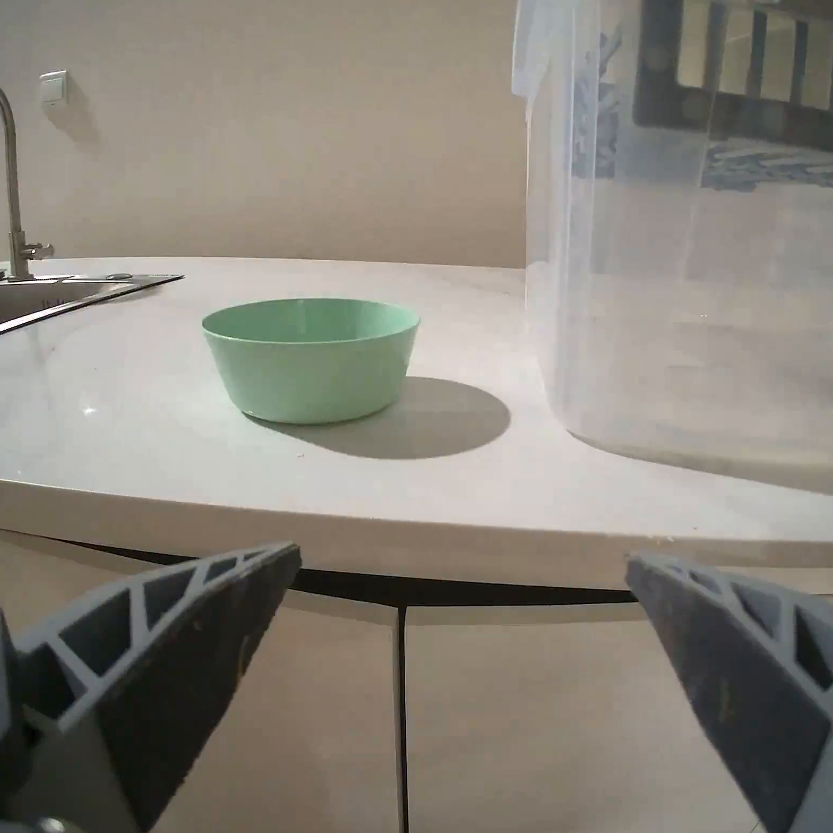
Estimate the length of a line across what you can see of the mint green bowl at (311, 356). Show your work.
Real size: about 9.8 cm
Edge pixels: (214, 361), (409, 361)
Apparent size = 409 - 214 = 195 px
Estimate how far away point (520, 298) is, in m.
0.670
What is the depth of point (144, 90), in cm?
103.2
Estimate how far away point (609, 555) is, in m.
0.187
